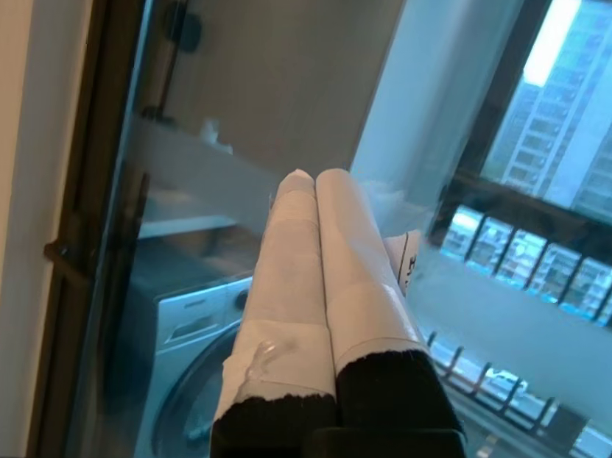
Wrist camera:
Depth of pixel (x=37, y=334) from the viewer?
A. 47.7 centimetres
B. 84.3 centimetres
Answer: B
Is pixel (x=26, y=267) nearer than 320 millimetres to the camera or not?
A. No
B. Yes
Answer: A
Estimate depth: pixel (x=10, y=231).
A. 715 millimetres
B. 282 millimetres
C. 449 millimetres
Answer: A
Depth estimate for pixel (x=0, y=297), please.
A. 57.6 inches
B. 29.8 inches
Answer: B
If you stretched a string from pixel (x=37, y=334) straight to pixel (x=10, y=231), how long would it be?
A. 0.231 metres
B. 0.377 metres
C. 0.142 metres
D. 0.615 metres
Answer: A
